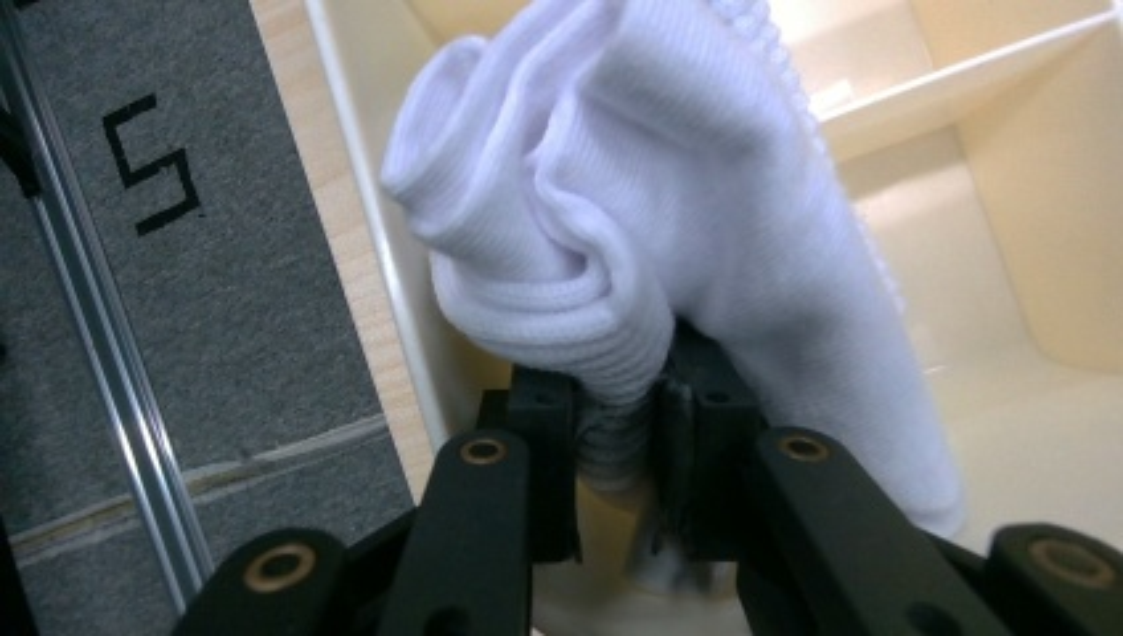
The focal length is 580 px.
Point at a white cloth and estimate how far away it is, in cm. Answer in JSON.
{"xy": [610, 178], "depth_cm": 7.9}
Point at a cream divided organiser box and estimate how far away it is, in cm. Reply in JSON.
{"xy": [965, 88], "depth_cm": 10.7}
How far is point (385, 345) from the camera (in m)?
0.159
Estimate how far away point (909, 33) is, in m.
0.140
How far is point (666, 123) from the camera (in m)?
0.074
